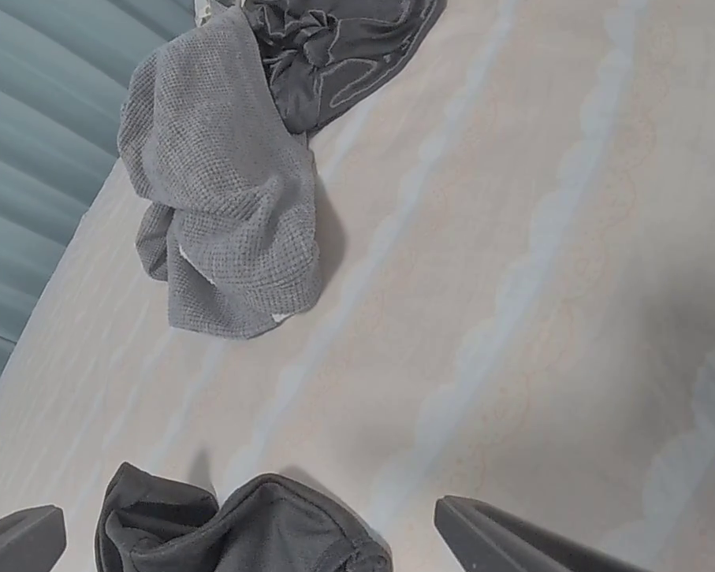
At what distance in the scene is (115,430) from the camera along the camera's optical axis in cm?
28.8

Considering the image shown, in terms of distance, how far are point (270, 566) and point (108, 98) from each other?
1.367m

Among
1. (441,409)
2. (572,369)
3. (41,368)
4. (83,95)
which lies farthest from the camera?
(83,95)

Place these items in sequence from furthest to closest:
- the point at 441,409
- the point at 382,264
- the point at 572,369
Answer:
the point at 382,264 > the point at 441,409 > the point at 572,369

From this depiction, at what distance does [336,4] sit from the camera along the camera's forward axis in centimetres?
26.3

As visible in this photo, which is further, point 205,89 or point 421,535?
point 205,89

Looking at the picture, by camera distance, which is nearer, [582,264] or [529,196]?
[582,264]

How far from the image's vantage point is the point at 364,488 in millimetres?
152

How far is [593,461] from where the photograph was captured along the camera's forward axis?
11.5 centimetres

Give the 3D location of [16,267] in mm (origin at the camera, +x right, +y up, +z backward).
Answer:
(-1118, 77, -1043)

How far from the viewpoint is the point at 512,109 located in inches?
7.66

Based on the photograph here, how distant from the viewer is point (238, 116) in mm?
238

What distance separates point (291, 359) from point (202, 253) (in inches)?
2.94

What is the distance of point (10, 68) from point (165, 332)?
1.212m

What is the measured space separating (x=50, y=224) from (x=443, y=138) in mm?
1350

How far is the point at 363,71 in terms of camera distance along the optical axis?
273mm

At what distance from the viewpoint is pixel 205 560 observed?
148 mm

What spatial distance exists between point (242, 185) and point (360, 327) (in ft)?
0.319

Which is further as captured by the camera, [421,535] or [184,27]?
[184,27]

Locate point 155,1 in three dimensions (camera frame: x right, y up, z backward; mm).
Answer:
(-596, 952, -1066)

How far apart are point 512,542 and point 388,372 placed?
0.333 ft

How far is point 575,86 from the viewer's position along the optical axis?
6.90 inches

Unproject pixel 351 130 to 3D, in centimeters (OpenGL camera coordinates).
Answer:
(-0.1, 10.5, -27.1)
